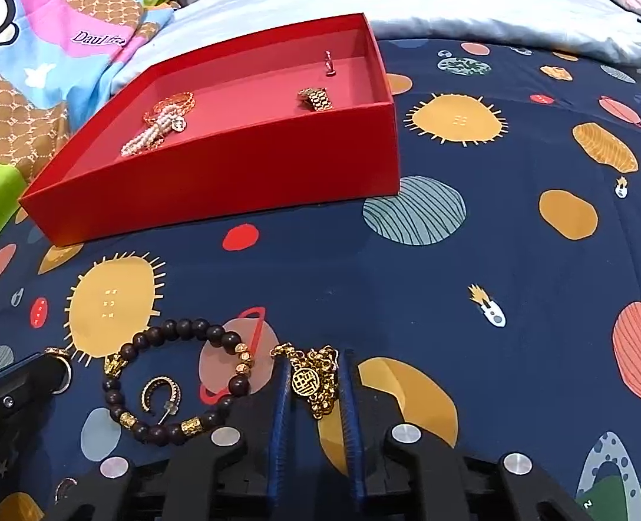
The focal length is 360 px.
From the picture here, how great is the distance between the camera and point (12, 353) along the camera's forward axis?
0.162m

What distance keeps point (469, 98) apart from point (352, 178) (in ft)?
0.473

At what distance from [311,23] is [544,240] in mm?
297

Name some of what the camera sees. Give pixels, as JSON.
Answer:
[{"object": "gold chain", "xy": [313, 382]}]

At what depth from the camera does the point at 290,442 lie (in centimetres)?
11.2

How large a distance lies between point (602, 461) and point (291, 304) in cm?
13.6

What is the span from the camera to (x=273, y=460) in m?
0.072

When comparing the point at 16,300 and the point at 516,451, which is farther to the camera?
the point at 16,300

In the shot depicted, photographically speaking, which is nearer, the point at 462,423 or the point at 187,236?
the point at 462,423

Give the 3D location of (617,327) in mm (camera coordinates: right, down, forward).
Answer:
(120, 25, 109)

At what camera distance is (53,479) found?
108mm

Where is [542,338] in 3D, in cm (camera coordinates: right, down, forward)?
(8.3, 2.8, 11.6)

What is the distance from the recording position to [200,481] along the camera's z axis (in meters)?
0.059

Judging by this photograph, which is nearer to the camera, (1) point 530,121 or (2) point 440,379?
(2) point 440,379

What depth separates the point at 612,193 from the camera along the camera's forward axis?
0.510 feet

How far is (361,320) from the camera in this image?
0.455 feet

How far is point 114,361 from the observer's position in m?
0.141

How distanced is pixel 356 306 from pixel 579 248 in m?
0.108
